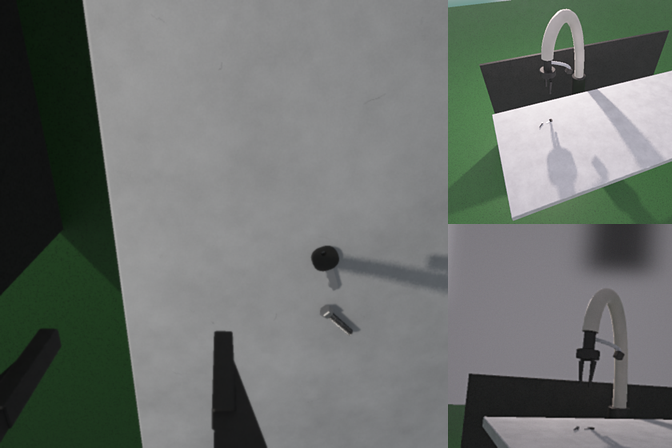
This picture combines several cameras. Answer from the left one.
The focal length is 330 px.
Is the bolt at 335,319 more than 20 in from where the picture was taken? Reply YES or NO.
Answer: NO
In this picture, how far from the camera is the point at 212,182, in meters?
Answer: 0.218 m
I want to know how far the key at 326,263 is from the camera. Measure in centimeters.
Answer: 24.4 cm
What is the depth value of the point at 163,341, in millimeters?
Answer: 275 mm
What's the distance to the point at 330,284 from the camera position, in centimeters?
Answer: 25.3 cm
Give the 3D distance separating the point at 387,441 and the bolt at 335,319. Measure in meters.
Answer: 0.190 m
